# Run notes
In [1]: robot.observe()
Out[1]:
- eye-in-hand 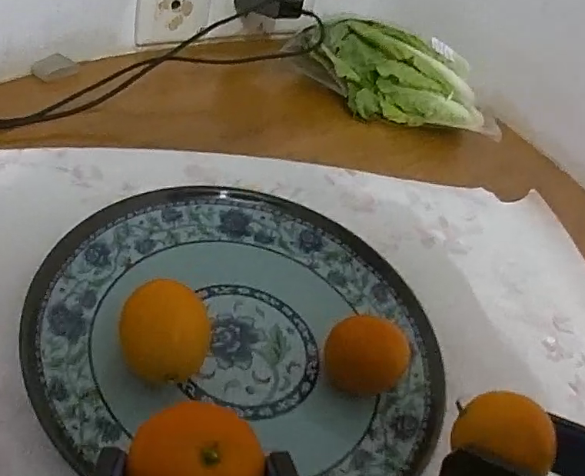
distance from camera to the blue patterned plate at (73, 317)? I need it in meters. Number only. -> 0.170
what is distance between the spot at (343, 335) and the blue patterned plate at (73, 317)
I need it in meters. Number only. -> 0.107
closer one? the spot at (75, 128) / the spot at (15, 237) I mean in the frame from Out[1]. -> spot at (15, 237)
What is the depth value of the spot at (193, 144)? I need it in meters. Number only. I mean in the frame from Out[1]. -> 0.321
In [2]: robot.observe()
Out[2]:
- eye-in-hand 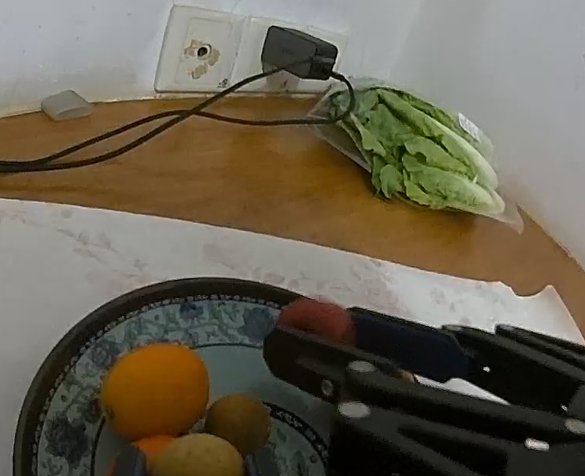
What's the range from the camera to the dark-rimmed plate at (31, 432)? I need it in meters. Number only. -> 0.120
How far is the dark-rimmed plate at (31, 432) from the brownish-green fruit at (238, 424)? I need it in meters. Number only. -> 0.069
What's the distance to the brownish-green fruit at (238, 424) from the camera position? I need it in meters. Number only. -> 0.149
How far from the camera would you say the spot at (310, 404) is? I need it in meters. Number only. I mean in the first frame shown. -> 0.179
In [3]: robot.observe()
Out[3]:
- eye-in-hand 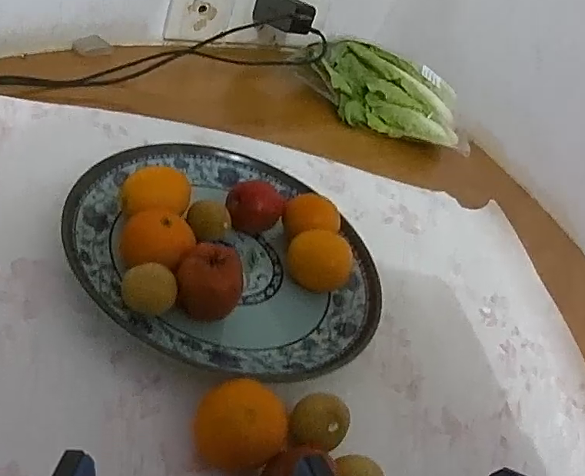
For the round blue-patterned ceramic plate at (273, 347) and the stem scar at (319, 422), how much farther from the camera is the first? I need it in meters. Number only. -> 0.040
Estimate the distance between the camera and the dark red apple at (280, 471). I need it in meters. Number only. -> 0.153
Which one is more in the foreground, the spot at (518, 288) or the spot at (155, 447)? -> spot at (155, 447)
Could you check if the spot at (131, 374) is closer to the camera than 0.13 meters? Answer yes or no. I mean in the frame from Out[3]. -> no
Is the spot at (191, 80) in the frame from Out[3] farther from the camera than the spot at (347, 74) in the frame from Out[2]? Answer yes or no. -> no
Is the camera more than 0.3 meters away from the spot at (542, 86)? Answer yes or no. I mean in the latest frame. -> yes
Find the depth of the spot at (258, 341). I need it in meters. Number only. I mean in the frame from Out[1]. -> 0.195
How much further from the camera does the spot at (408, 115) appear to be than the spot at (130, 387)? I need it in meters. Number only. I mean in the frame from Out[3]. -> 0.353
